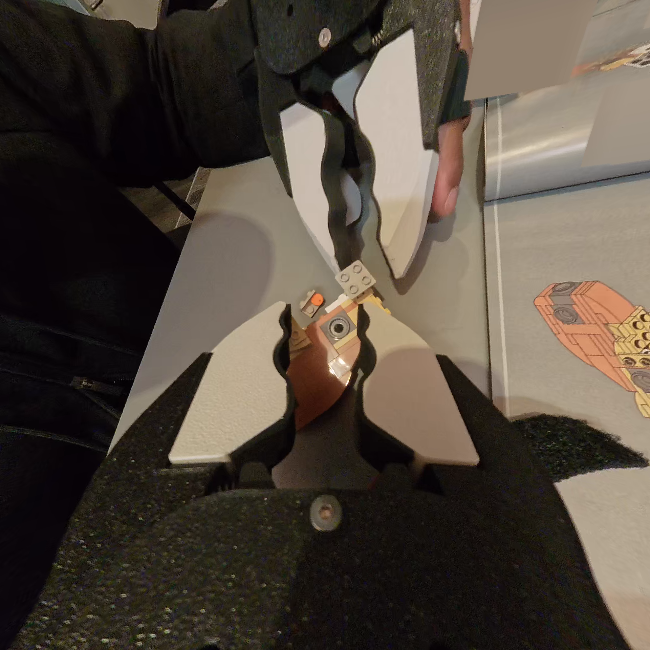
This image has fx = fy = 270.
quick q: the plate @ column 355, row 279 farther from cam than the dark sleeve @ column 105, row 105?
nope

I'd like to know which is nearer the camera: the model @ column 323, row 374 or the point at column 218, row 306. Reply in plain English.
The closer one is the model @ column 323, row 374.

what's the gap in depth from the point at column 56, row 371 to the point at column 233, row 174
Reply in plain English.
Roughly 3.7 inches farther from the camera.

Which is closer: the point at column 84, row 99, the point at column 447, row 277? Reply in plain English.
The point at column 447, row 277, it seems.

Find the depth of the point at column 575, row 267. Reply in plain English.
Somewhere near 5.1 inches.

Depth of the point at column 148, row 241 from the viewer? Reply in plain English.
It's 12.1 inches away.

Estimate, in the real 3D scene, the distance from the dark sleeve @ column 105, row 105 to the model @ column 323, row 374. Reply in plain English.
~13.4 inches

